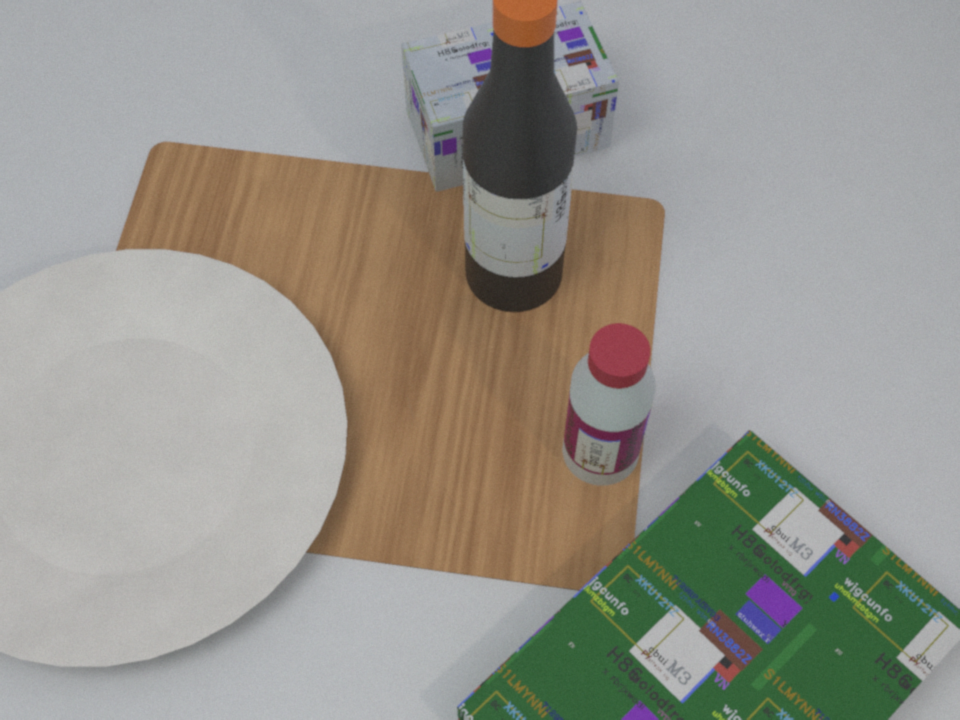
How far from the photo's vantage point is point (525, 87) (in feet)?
2.051

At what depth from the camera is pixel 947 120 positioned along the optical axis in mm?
855

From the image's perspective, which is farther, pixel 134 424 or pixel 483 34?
pixel 483 34

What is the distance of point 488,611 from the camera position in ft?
2.275

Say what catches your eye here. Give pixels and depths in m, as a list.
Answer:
- plate (155, 453): 0.732 m

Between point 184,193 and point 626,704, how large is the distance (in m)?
0.423

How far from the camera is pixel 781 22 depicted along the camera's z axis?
89.7 centimetres

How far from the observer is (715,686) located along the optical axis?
0.641 metres

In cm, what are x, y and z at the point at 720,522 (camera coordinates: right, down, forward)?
(12.7, 8.6, 68.3)

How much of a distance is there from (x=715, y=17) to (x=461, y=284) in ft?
0.921

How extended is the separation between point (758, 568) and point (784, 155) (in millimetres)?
299

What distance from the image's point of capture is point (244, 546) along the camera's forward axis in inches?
27.47

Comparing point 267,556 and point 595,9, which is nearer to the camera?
point 267,556

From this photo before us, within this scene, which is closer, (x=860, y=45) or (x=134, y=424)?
(x=134, y=424)

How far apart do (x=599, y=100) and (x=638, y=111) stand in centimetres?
7.1

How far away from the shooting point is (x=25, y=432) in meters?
0.738

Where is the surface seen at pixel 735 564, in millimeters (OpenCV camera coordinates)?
(133, 106, 672)

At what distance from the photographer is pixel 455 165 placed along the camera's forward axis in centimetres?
80.6
